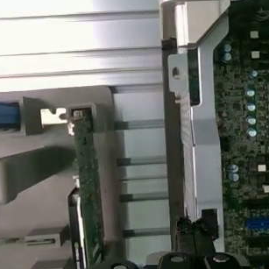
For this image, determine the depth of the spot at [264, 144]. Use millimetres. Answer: Around 350 millimetres.
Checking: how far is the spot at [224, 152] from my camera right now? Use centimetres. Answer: Around 35.5 centimetres.
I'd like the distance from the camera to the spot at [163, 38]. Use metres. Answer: Around 0.315 metres.
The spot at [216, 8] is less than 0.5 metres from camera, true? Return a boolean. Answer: True
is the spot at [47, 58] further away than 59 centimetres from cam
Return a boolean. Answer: False
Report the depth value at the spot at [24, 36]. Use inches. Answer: Around 15.3 inches.
